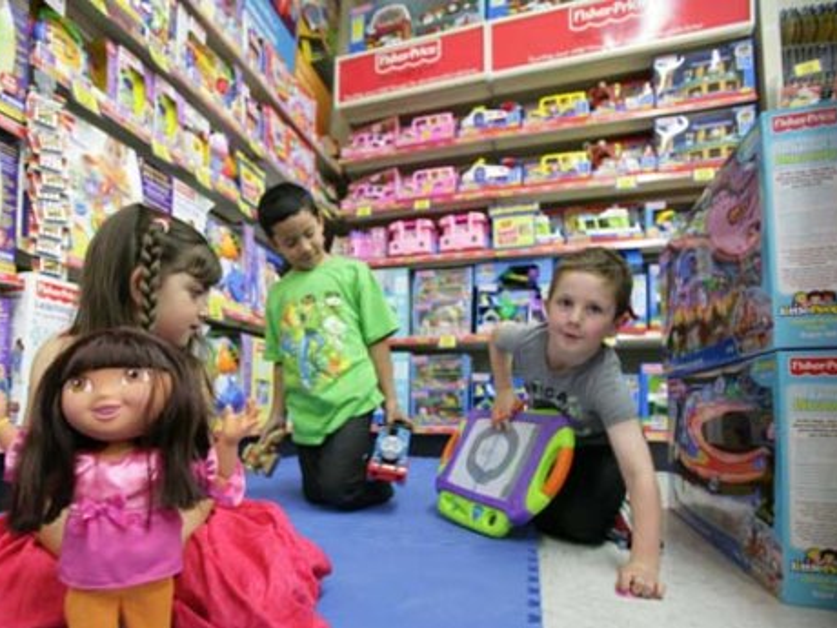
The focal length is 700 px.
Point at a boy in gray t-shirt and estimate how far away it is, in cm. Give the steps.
Location: (590, 408)
Opposite edges: (561, 259), (634, 594)
Size in the image = sqrt((634 - 561)^2 + (594 - 259)^2) = 343 px
Real size: about 73.5 cm
Distance = focal length * real size / size in the image = 700 * 73.5 / 343 = 150.0 cm
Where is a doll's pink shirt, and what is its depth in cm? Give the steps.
Location: (126, 519)
Opposite edges: (62, 541), (244, 483)
Size in the image = sqrt((244 - 62)^2 + (541 - 483)^2) = 191 px
Real size: about 22.7 cm
Distance = focal length * real size / size in the image = 700 * 22.7 / 191 = 83.2 cm
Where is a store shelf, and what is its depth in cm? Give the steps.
Location: (535, 135)
Opposite edges: (342, 164), (754, 99)
Size in the image = sqrt((754 - 342)^2 + (164 - 99)^2) = 417 px
Real size: about 194.4 cm
Distance = focal length * real size / size in the image = 700 * 194.4 / 417 = 326.3 cm
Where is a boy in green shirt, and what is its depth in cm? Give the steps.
Location: (326, 352)
Opposite edges: (293, 184), (352, 508)
Size in the image = sqrt((352 - 293)^2 + (508 - 184)^2) = 329 px
Real size: about 93.2 cm
Distance = focal length * real size / size in the image = 700 * 93.2 / 329 = 198.3 cm
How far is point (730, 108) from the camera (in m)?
2.864
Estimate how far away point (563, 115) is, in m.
3.144
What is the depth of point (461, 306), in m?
3.264
